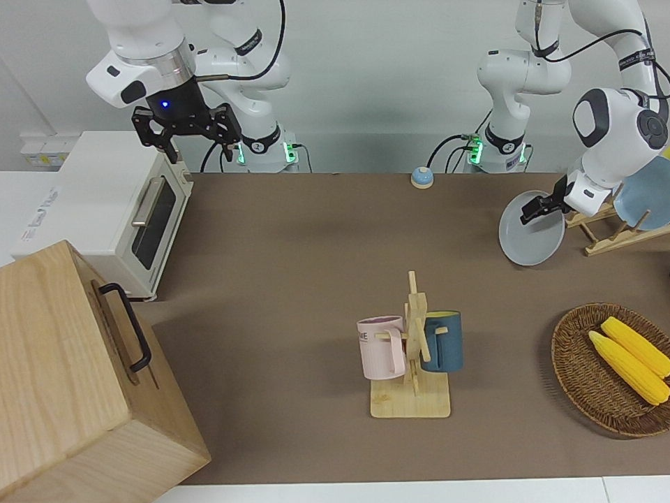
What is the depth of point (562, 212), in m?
1.015
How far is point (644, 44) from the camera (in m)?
0.820
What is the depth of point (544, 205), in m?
0.917
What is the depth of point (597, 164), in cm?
80.0
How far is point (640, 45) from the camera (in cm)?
82.1
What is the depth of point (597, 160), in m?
0.798
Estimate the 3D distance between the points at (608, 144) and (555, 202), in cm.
18.2
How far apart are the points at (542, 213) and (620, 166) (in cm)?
21.3
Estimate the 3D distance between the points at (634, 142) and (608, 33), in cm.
26.1
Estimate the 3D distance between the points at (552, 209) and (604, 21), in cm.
37.3
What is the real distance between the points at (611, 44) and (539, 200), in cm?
33.6
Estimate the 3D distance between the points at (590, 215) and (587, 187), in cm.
5.4
